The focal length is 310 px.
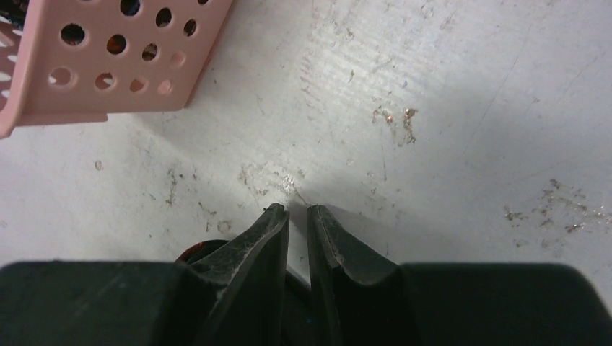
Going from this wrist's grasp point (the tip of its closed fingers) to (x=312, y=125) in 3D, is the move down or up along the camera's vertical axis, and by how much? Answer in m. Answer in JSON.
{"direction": "up", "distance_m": 0.040}

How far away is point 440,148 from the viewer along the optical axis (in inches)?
5.05

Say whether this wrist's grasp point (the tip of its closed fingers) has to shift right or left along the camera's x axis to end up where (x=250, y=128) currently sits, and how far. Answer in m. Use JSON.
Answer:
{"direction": "left", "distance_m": 0.024}

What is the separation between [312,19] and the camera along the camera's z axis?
13.9 centimetres

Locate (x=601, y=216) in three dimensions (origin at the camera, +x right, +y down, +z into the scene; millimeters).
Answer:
(108, 16, 112)

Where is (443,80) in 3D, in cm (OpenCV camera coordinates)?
(5.6, -3.7, 12.4)

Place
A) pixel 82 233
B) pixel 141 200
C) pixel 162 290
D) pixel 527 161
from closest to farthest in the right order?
pixel 162 290
pixel 527 161
pixel 141 200
pixel 82 233

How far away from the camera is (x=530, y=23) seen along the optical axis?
0.112m

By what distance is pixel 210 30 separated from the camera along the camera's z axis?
0.482 ft

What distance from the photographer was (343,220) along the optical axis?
0.148 metres

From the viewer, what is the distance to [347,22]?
13.4 cm

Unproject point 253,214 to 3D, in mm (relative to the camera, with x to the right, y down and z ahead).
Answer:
(-26, 22, 164)

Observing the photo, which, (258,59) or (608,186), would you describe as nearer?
(608,186)

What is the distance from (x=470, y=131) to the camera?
12.4 cm

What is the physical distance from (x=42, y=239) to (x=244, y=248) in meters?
0.234

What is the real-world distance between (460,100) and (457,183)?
0.033 meters

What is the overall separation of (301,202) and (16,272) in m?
0.125

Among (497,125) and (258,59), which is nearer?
(497,125)

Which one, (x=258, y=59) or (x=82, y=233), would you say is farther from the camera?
(x=82, y=233)

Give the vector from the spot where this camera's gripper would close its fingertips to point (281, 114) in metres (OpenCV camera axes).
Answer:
(-0.008, -0.046, 0.002)

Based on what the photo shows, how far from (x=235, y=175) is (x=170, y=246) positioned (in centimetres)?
6.7

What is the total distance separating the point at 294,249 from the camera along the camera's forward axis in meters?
0.159

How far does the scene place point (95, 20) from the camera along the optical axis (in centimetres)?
9.9

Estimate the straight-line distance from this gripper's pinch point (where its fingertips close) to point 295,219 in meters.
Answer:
0.009

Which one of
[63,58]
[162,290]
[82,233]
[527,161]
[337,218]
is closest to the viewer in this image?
[162,290]

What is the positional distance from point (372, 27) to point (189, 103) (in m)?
0.101

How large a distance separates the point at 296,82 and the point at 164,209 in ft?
0.360
